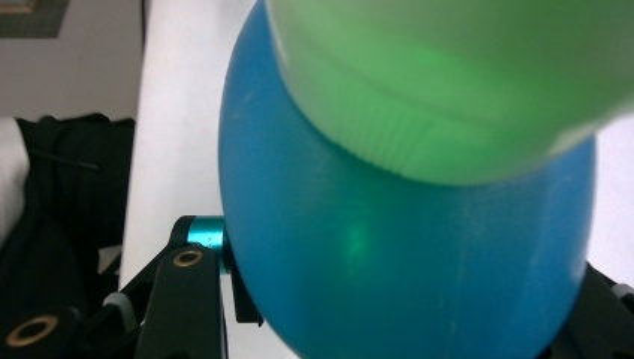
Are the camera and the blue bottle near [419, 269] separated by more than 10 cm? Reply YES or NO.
NO

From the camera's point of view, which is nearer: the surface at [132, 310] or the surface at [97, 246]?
the surface at [132, 310]

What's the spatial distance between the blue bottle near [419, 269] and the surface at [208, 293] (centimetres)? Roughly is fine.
about 4 cm

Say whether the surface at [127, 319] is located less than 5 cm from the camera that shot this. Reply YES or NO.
NO

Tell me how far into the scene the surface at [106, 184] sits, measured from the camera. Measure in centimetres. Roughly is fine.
about 36 cm

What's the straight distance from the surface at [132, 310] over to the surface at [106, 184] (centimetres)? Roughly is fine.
about 35 cm

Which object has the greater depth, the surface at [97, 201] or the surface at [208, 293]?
the surface at [97, 201]

